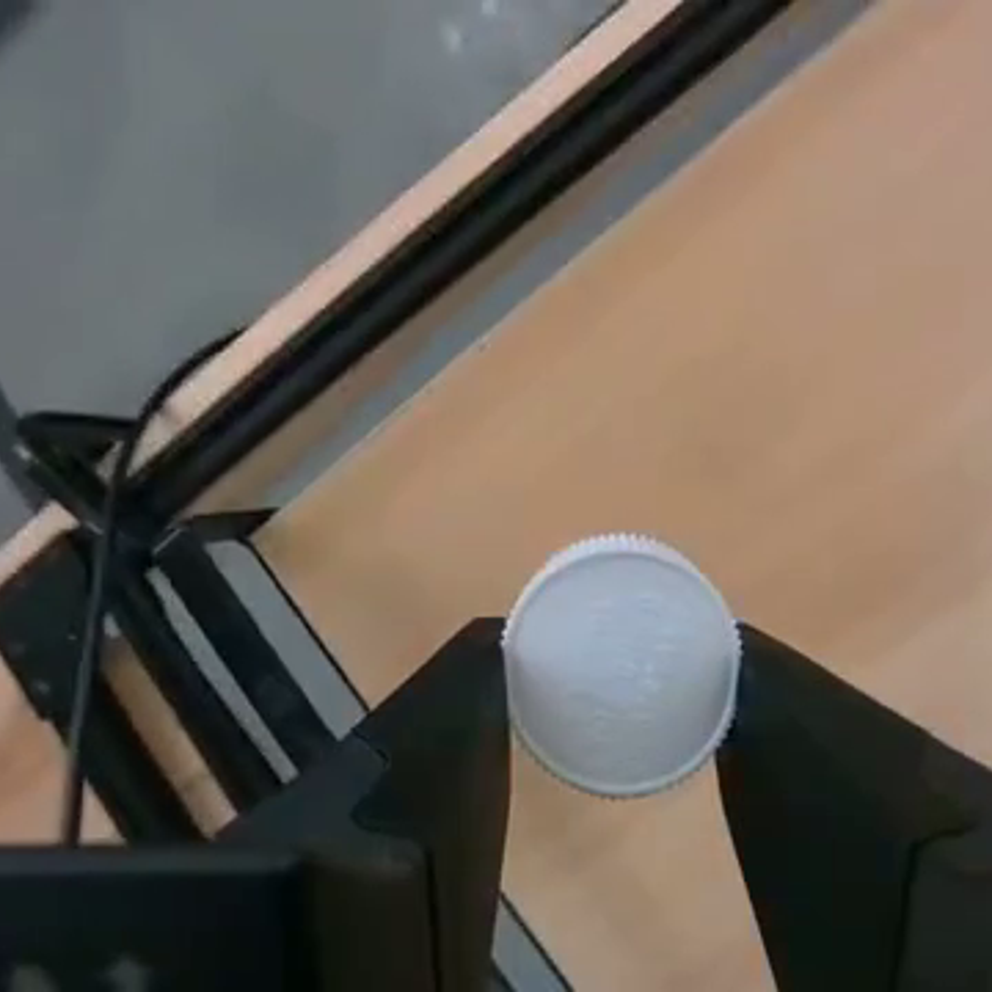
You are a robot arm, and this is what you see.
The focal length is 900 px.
From the gripper camera's point of view, where exactly is the tiny white-capped bottle? Please answer with x, y, z in millimetres using the axes x right, y down, z forward. Answer: [9, 16, 91]
